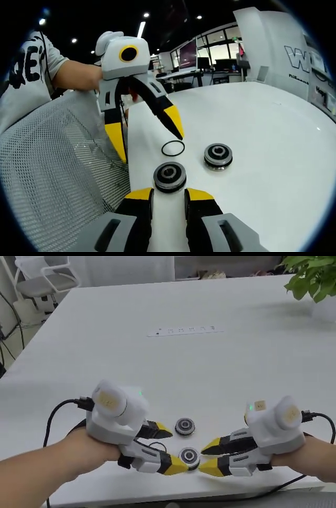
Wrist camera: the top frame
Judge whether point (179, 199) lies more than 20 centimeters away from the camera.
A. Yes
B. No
B
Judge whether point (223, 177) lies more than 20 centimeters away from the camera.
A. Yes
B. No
B
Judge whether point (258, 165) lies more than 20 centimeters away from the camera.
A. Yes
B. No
B
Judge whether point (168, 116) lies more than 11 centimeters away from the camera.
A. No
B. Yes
B
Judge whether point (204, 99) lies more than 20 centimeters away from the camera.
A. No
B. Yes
B
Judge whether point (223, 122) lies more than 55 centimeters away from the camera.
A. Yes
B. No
B
